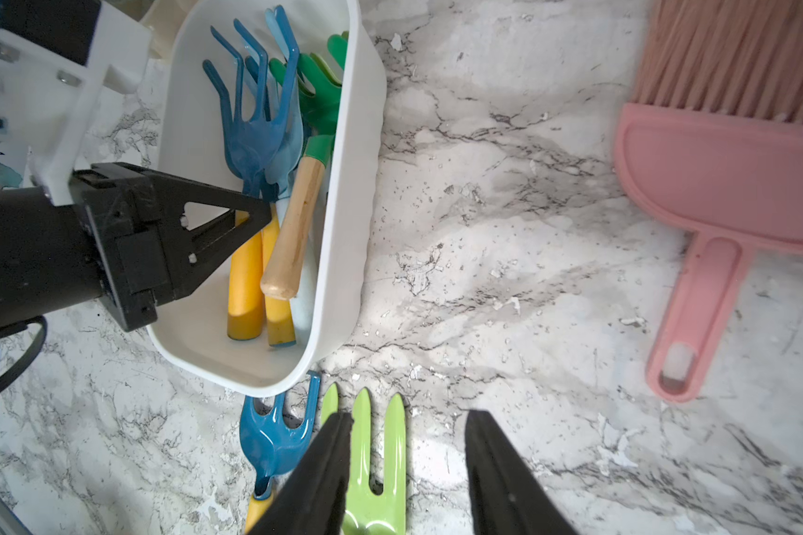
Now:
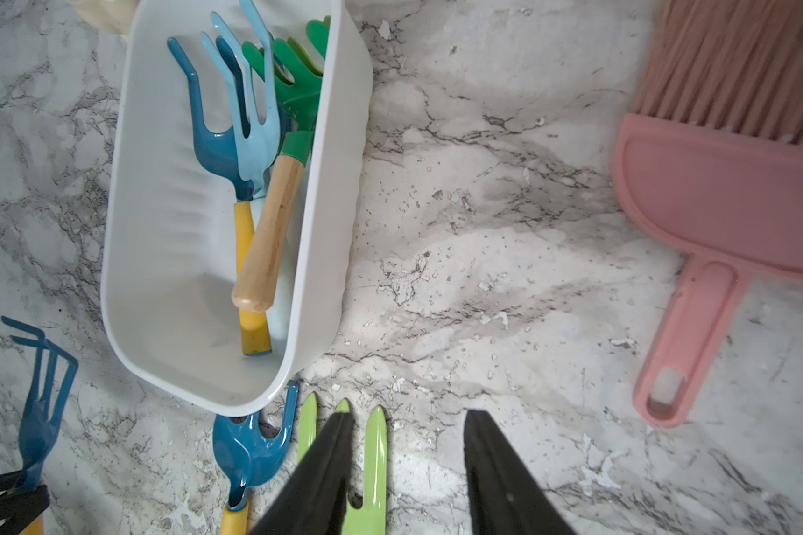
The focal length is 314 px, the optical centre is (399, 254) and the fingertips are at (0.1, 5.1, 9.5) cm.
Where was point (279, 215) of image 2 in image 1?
[303, 210]
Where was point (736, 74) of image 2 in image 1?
[728, 61]
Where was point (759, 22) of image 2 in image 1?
[747, 12]
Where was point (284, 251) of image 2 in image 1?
[307, 244]
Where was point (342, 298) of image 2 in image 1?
[361, 291]
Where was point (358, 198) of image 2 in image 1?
[375, 196]
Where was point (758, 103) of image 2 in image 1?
[752, 86]
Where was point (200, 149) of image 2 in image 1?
[229, 154]
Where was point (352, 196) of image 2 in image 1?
[369, 194]
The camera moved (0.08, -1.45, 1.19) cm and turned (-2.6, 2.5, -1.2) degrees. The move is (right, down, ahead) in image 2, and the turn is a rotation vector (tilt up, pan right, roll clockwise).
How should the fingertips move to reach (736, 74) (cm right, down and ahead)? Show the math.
In image 1: (728, 61)
Lens distortion: small
Corrected for the turn = (728, 61) rotated by (2.6, -2.5, 1.2) degrees = (713, 57)
Disparity in x = 713 - 736 = -23 px
Pixels from centre = 713 - 399 = 314 px
Depth = (focal length * move right - pixels from centre * move ahead) / disparity = (314 * 0.08 - 314 * 1.19) / (-23) = (25.12 - 373.66) / (-23) = -348.54 / (-23) = 15.2 cm
Right of the camera ~ 16.4 cm
Down from the camera ~ -8.2 cm
Offset = (right, down, depth) - fingertips = (16.4, -8.2, 15.2) - (0.1, 5.1, 9.5) = (16.3, -13.3, 5.7) cm
If I closed now, would that point be between the fingertips? no
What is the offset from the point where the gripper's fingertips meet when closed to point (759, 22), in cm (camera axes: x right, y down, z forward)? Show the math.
In image 1: (747, 12)
Lens distortion: small
Corrected for the turn = (747, 12) rotated by (2.6, -2.5, 1.2) degrees = (734, 8)
Disparity in x = 734 - 759 = -25 px
Pixels from centre = 734 - 399 = 335 px
Depth = (focal length * move right - pixels from centre * move ahead) / disparity = (314 * 0.08 - 335 * 1.19) / (-25) = (25.12 - 398.65) / (-25) = -373.53 / (-25) = 14.9 cm
Right of the camera ~ 17.2 cm
Down from the camera ~ -10.3 cm
Offset = (right, down, depth) - fingertips = (17.2, -10.3, 14.9) - (0.1, 5.1, 9.5) = (17.1, -15.4, 5.4) cm
If I closed now, would that point be between the fingertips? no
